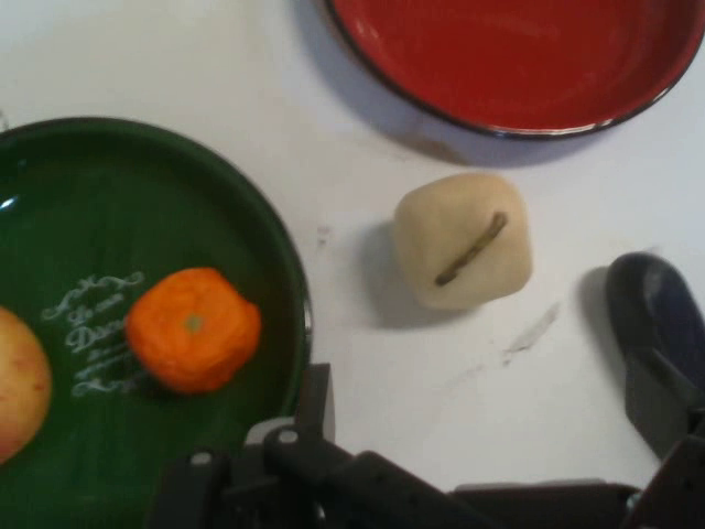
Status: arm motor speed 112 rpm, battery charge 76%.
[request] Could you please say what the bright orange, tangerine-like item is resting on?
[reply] On the green dish
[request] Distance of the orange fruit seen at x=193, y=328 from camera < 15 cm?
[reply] No.
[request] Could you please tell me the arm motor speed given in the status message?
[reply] 112 rpm
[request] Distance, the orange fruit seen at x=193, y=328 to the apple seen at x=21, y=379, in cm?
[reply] 7.4 cm.
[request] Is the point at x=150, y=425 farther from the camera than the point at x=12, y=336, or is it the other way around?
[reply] The point at x=150, y=425.
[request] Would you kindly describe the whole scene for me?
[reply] A white surface is seen from above, with a green dish holding two fruit-like items and an empty red dish at the top. A cream-coloured, rounded, cube-like object with a brown stick-like mark sits between them, and a dark, smooth, elongated object lies to the right. Black gripper parts reach in from the bottom.
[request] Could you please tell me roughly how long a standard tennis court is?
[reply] A standard tennis court is about 23.8 metres long.
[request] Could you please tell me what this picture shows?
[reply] It shows a robot gripper above a white table with dishes, some fruit and a few other objects.
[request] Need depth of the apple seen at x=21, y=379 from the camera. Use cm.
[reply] 29.0 cm.
